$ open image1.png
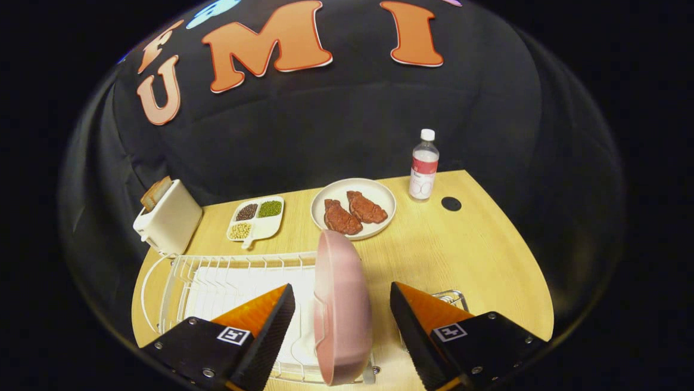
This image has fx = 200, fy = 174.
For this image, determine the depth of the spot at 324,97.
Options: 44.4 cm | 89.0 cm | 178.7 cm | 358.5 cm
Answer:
44.4 cm
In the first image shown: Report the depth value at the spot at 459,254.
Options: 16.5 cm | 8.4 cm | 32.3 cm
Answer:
32.3 cm
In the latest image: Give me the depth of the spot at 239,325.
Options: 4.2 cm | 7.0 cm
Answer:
7.0 cm
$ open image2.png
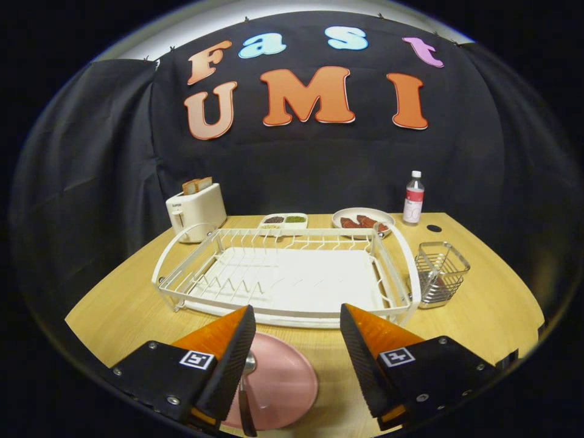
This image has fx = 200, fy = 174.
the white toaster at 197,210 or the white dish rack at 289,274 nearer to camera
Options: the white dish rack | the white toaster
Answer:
the white dish rack
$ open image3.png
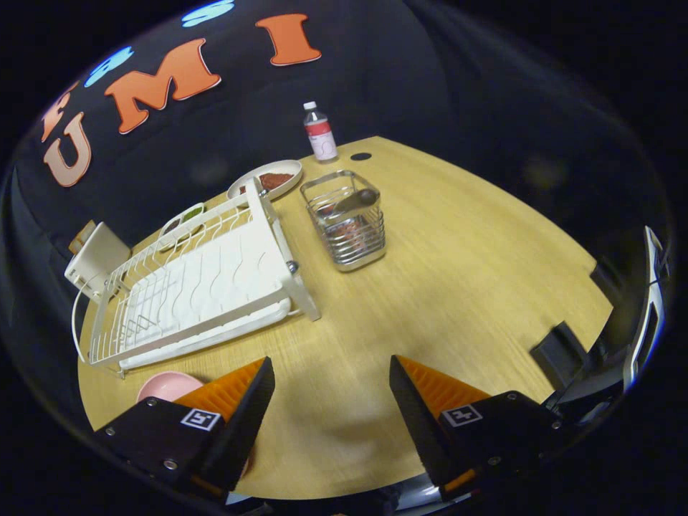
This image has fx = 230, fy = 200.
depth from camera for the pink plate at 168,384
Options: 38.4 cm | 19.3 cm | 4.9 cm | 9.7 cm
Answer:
19.3 cm
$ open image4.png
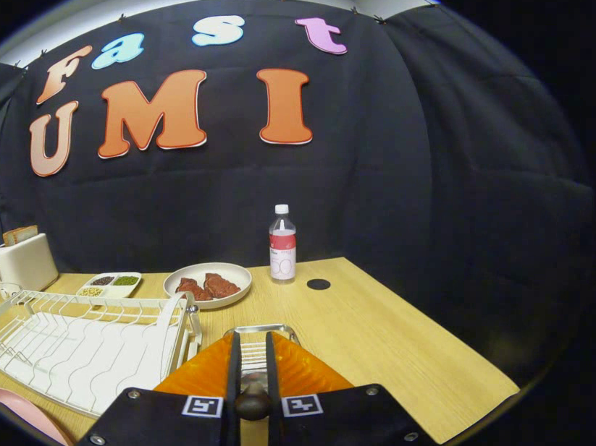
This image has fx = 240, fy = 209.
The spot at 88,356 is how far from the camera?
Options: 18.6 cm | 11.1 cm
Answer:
18.6 cm
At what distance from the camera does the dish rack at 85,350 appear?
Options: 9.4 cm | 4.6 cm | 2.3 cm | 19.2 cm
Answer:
19.2 cm
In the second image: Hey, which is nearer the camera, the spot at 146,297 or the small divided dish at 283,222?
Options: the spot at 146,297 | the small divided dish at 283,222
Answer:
the spot at 146,297
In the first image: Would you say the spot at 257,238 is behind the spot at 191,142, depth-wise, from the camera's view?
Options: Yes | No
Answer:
No
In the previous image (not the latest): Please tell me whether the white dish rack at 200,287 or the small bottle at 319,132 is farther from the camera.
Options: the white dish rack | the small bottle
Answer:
the small bottle
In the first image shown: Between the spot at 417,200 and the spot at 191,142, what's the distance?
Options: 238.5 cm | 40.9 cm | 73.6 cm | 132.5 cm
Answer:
73.6 cm
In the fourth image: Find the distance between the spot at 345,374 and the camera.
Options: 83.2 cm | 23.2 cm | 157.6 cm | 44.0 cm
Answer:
23.2 cm
